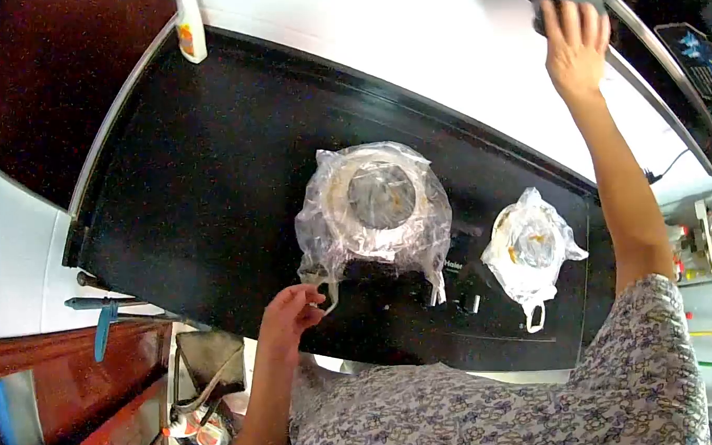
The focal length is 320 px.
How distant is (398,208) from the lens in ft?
2.042

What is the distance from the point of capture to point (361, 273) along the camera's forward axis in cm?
64.1

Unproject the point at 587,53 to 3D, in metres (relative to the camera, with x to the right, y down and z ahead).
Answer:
(0.265, -0.210, 0.271)

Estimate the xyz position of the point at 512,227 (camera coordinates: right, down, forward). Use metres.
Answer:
(0.358, 0.014, 0.675)

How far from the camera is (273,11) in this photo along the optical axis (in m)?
0.565

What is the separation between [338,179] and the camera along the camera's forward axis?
0.615 meters

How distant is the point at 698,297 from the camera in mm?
612

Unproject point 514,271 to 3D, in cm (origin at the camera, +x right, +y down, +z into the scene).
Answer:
(36.1, 11.7, 66.8)

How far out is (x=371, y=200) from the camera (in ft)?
1.973

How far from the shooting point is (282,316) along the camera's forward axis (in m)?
0.413

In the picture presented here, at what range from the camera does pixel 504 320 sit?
684 mm

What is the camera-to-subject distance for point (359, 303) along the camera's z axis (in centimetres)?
68.5
